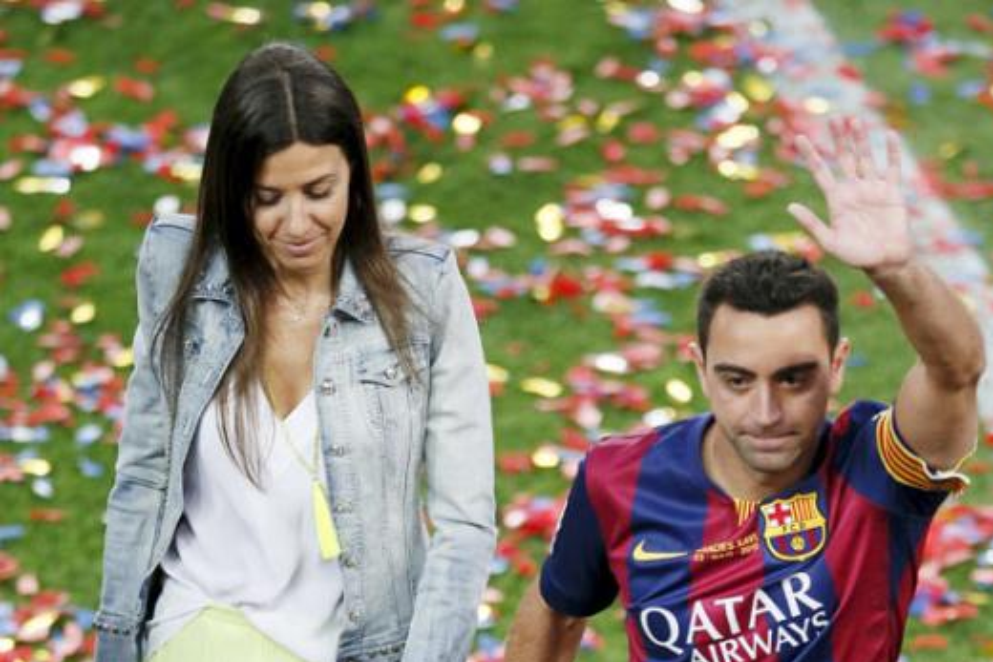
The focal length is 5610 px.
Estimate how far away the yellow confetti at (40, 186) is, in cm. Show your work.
Opposite edges: (17, 184), (71, 185)
Real size: about 21.7 cm
Size in pixels = sqrt((71 - 17)^2 + (185 - 184)^2) = 54 px
Distance from the camera = focal length * real size / size in pixels = 5610 * 21.7 / 54 = 2254.4 cm
